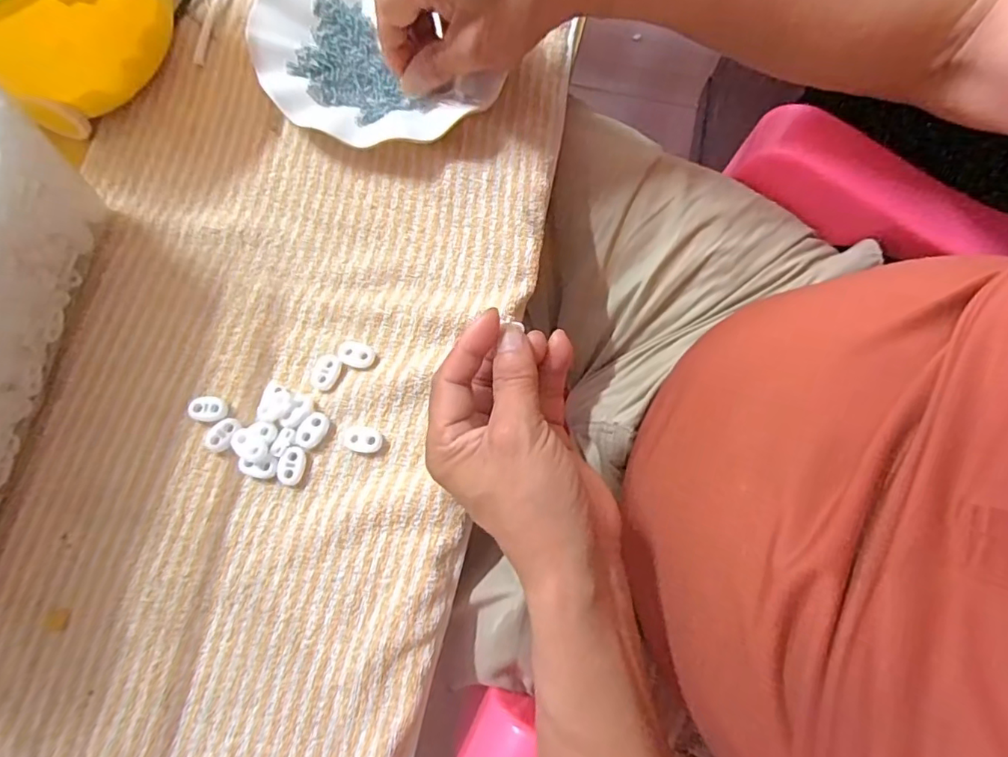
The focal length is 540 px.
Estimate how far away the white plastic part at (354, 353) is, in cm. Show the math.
Edge pixels: (336, 355), (376, 355)
True size ≈ 2.5 cm
Size in the image = 376 − 336 = 40 px
Depth = focal length × true size / size in the image = 540 × 2.5 / 40 = 33.8 cm
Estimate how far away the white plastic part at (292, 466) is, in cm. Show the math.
Edge pixels: (293, 445), (293, 487)
True size ≈ 2.4 cm
Size in the image = 487 − 445 = 42 px
Depth = focal length × true size / size in the image = 540 × 2.4 / 42 = 30.9 cm
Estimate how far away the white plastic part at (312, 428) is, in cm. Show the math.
Edge pixels: (323, 413), (301, 447)
True size ≈ 2.4 cm
Size in the image = √((323 − 301)² + (447 − 413)²) = 40 px
Depth = focal length × true size / size in the image = 540 × 2.4 / 40 = 32.4 cm
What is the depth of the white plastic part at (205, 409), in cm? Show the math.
Edge pixels: (186, 408), (228, 410)
True size ≈ 2.5 cm
Size in the image = √((228 − 186)² + (410 − 408)²) = 42 px
Depth = focal length × true size / size in the image = 540 × 2.5 / 42 = 32.1 cm
